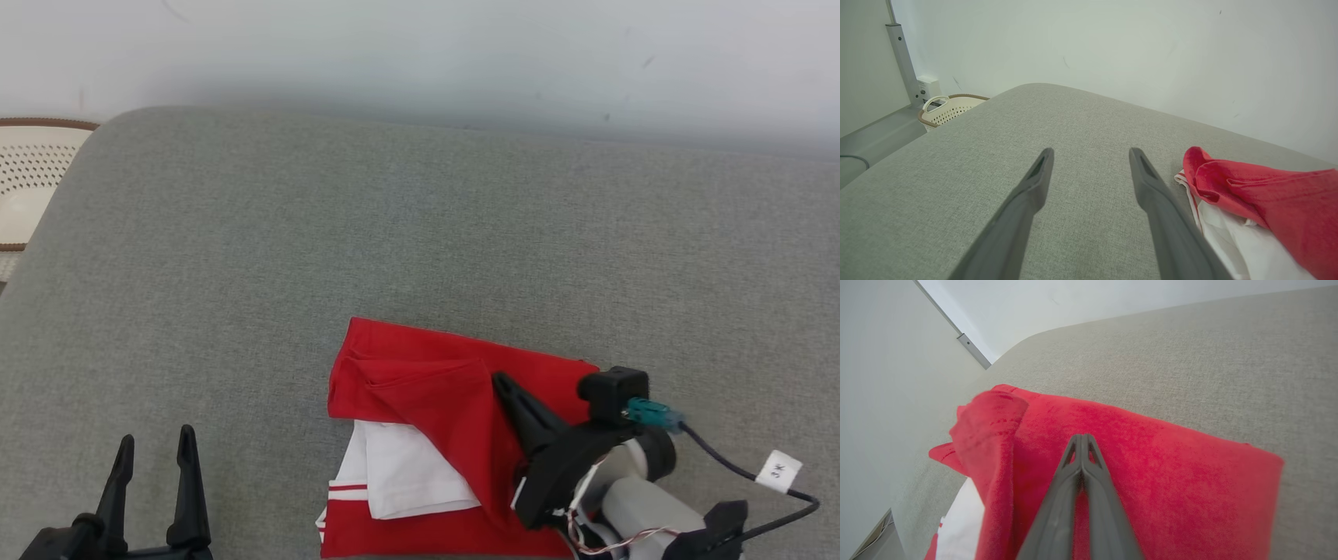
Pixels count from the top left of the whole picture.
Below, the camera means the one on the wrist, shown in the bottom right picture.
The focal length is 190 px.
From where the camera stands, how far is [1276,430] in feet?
0.307

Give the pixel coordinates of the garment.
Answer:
(1170, 463)
